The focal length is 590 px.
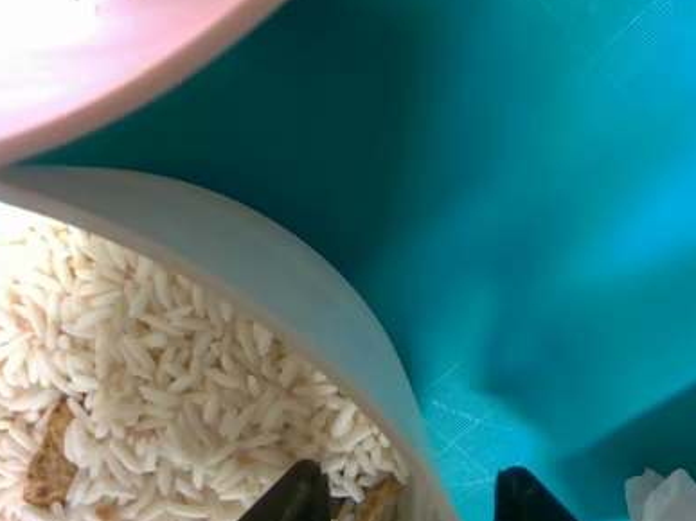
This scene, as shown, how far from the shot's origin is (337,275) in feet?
0.333

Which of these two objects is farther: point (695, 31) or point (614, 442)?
point (614, 442)

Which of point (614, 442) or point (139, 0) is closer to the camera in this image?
point (139, 0)

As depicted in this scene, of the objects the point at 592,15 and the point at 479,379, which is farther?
the point at 479,379

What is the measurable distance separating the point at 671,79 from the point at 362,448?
0.253 feet

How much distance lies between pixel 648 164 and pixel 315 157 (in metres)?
0.054

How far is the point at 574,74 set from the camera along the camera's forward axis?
87mm

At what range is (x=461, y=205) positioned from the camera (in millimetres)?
97

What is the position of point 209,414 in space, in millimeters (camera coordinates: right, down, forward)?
(-22, 25, 97)

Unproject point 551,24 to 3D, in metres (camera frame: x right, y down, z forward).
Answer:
(0.030, -0.035, 0.085)

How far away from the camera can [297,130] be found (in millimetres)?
96

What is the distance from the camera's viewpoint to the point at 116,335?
0.313 feet

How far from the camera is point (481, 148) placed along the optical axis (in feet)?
0.305

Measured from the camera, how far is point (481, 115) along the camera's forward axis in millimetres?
91

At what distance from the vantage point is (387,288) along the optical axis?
103mm

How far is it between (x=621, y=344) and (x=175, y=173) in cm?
8.3

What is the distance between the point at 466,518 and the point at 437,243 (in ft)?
0.202

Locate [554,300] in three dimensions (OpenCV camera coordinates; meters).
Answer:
(0.037, 0.007, 0.100)

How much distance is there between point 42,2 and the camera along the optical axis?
0.298ft

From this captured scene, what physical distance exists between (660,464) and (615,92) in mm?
74
